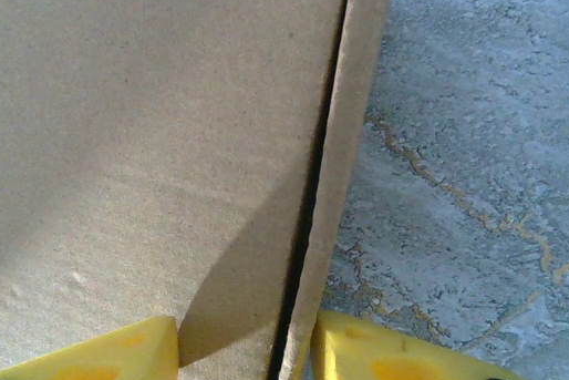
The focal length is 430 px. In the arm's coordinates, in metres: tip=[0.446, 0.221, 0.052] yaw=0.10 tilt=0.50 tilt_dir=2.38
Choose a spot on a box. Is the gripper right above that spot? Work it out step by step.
Box: pixel (124, 115)
Going straight down, the gripper lands at: (260, 315)
Gap right in the picture ≈ -0.038 m
Gap up in the picture ≈ 0.049 m
Picture right, in the arm's axes = (cos(yaw), sin(yaw)) = (cos(0.10), sin(0.10)) = (0.995, 0.100)
Picture up, in the arm's axes = (-sin(yaw), cos(yaw)) = (-0.100, 0.995)
Move = gap right × picture right + gap up × picture up = -0.038 × (0.995, 0.100) + 0.049 × (-0.100, 0.995) = (-0.043, 0.045) m
Target = tip + move = (0.446, 0.221) + (-0.043, 0.045) = (0.403, 0.266) m
Length of the move = √((-0.043)² + 0.045²) = 0.062 m
Lined up (within 0.02 m)? 0.062 ≥ 0.02, so no
